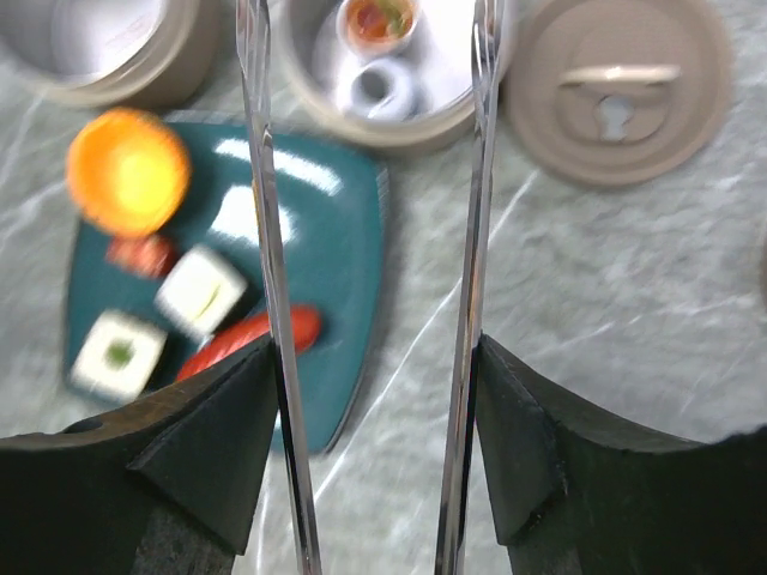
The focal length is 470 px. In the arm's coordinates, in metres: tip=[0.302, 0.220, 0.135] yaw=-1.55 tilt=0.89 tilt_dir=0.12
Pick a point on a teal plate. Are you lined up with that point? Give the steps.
Teal plate: pixel (331, 188)
Going straight down, the gripper lands at: (412, 319)
Error right in the image ≈ -0.043 m
Error up in the image ≈ 0.073 m
Image right, in the arm's axes = (cos(yaw), sin(yaw)) = (cos(-1.55), sin(-1.55)) = (0.021, -1.000)
Image up, in the arm's axes = (-sin(yaw), cos(yaw)) = (1.000, 0.021)
Move = error right × image right + error up × image up = -0.043 × (0.021, -1.000) + 0.073 × (1.000, 0.021) = (0.072, 0.045) m
Goal = tip + move = (0.302, 0.220) + (0.072, 0.045) = (0.374, 0.265) m
Length of the move = √(0.072² + 0.045²) = 0.085 m
Lined up (within 0.02 m)? 0.085 ≥ 0.02, so no
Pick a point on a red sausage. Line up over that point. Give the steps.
Red sausage: pixel (307, 322)
Going straight down, the gripper lands at: (412, 319)
Error right in the image ≈ -0.054 m
Error up in the image ≈ -0.001 m
Image right, in the arm's axes = (cos(yaw), sin(yaw)) = (cos(-1.55), sin(-1.55)) = (0.021, -1.000)
Image up, in the arm's axes = (-sin(yaw), cos(yaw)) = (1.000, 0.021)
Move = error right × image right + error up × image up = -0.054 × (0.021, -1.000) + (-0.001) × (1.000, 0.021) = (-0.002, 0.054) m
Goal = tip + move = (0.302, 0.220) + (-0.002, 0.054) = (0.300, 0.274) m
Length of the move = √((-0.002)² + 0.054²) = 0.054 m
Lined up to begin with (within 0.02 m)? 0.054 ≥ 0.02, so no
